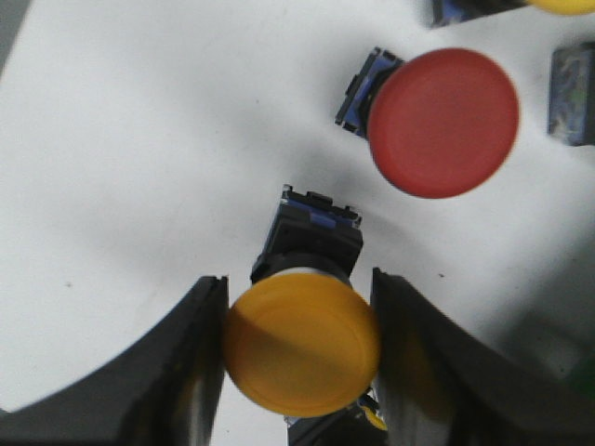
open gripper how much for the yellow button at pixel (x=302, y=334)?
About 4 cm

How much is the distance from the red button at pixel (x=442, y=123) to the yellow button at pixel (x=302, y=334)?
About 6 cm

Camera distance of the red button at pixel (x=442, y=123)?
About 12 cm

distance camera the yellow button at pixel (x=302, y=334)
About 11 cm

